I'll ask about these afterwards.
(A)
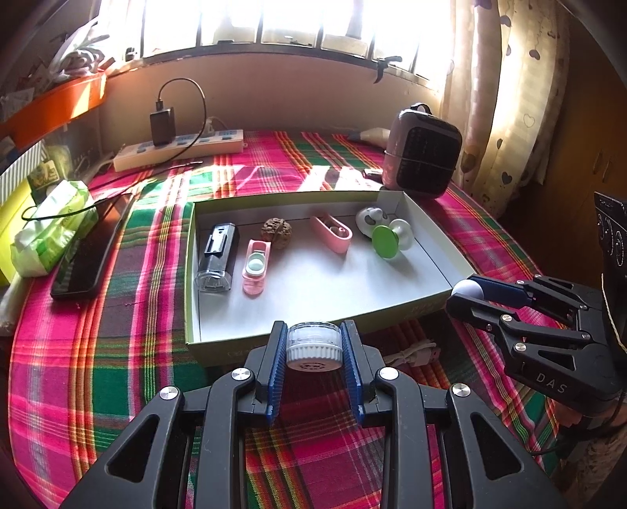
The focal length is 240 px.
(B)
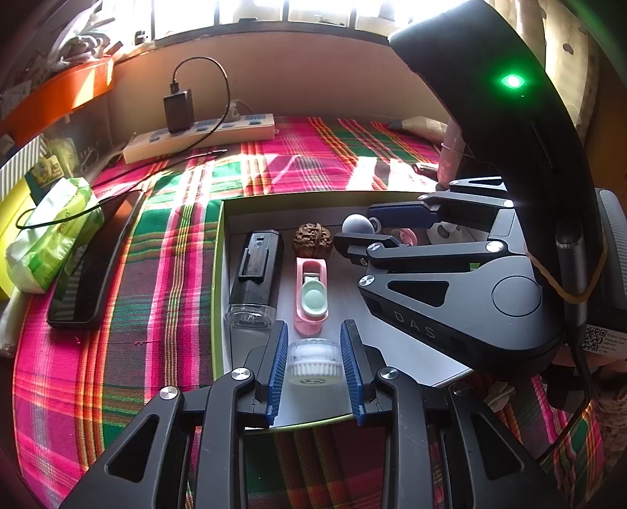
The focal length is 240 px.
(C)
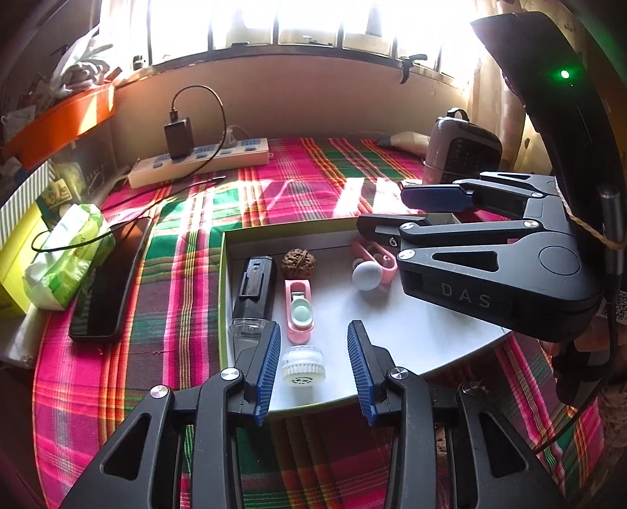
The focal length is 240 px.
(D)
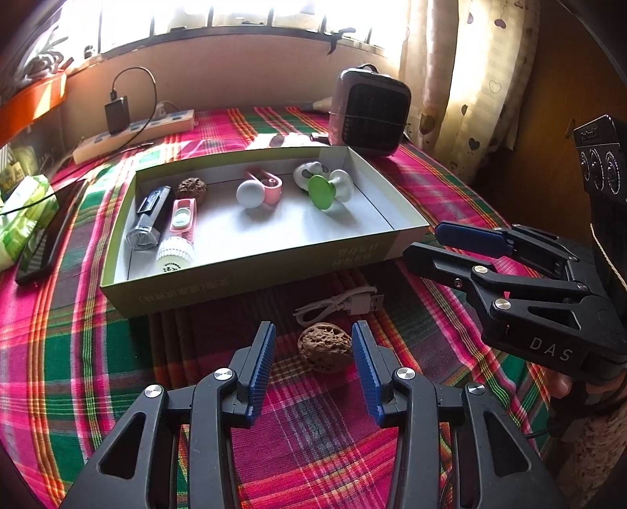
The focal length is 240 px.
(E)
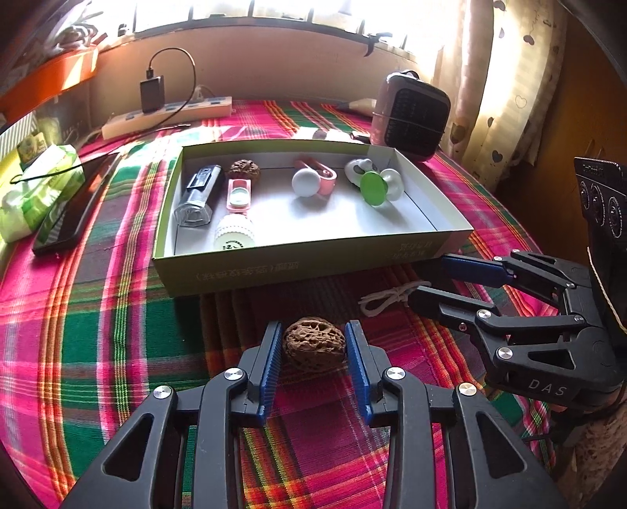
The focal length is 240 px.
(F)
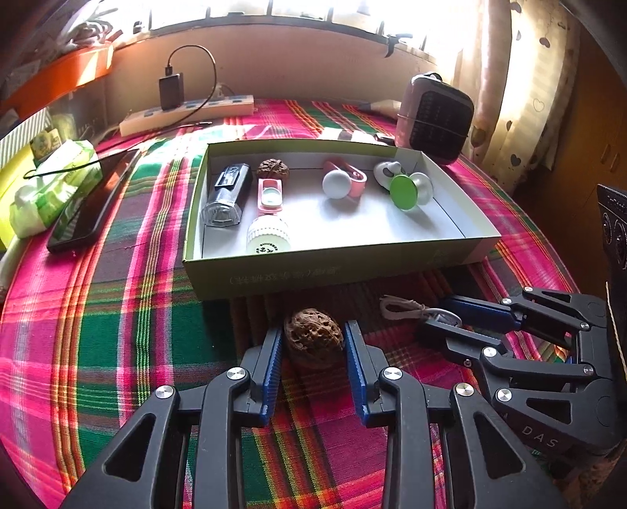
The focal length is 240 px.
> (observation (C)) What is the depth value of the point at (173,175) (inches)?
Maybe 12.8 in.
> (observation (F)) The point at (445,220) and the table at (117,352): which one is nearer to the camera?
the table at (117,352)
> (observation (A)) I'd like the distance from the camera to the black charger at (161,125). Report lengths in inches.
About 12.0 in.
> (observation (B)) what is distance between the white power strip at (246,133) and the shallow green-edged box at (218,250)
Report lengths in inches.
~10.0 in
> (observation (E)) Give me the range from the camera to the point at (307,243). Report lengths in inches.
Roughly 5.0 in from the viewpoint.
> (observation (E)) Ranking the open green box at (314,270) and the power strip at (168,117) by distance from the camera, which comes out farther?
The power strip is more distant.
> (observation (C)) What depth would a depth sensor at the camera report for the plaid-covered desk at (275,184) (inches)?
Its depth is about 12.2 in.
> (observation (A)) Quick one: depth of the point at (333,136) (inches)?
Maybe 20.2 in.
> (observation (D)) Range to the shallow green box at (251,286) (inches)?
Looks like 5.8 in.
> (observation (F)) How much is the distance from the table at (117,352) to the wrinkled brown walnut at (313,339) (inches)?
About 4.5 in apart.
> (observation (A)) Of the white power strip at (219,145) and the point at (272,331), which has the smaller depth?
Looks like the point at (272,331).
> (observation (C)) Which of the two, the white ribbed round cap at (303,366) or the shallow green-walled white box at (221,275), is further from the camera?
It would be the shallow green-walled white box.
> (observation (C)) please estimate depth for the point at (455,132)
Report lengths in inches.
Depth: 8.8 in.
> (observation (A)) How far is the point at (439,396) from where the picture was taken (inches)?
Somewhere near 2.7 in.
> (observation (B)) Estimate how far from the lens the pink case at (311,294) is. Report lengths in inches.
Roughly 5.1 in.
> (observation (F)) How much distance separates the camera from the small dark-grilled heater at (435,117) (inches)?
The small dark-grilled heater at (435,117) sits about 10.2 in away.
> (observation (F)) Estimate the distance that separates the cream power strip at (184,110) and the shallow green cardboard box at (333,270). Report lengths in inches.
15.1 in or so.
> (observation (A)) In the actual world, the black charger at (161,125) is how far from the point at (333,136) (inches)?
It's about 14.9 in.
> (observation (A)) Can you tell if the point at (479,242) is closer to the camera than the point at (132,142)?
yes
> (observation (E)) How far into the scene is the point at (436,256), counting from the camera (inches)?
Approximately 7.6 in.
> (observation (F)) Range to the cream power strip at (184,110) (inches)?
It's about 11.7 in away.
